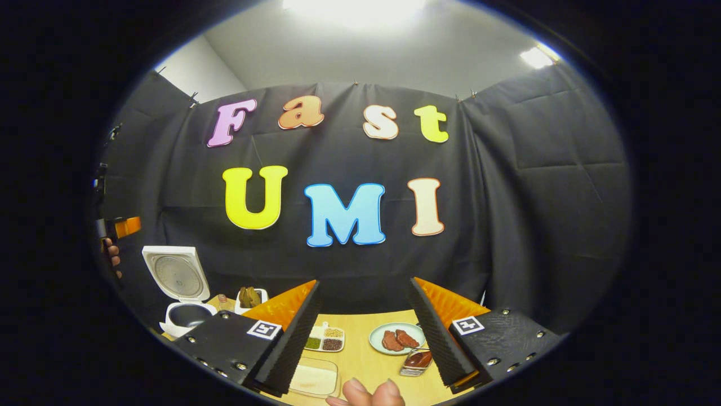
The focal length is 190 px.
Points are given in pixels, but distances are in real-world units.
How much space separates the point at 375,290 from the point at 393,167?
63.5 cm

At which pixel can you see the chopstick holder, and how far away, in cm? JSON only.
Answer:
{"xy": [250, 299], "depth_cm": 43.6}

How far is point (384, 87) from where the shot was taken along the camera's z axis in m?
0.863

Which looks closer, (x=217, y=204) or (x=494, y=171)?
(x=217, y=204)

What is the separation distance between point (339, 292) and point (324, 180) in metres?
0.559

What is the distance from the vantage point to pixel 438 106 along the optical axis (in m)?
0.902

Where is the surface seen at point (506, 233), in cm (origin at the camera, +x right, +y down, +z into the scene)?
(67.1, 14.2, 64.6)

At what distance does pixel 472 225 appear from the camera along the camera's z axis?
0.814m

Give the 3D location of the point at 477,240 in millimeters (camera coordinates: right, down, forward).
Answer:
(591, 197, 793)

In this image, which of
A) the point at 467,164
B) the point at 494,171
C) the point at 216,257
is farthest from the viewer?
the point at 467,164

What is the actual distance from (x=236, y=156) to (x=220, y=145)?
14.2 cm

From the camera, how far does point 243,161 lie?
0.678 metres

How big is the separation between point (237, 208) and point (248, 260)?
26.7 cm

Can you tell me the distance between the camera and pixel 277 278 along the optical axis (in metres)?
0.680

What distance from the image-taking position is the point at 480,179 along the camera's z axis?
2.698ft

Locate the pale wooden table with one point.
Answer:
(369, 361)

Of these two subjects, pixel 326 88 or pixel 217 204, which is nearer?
pixel 217 204

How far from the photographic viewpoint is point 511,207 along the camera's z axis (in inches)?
25.30

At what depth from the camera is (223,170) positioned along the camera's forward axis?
0.650 meters
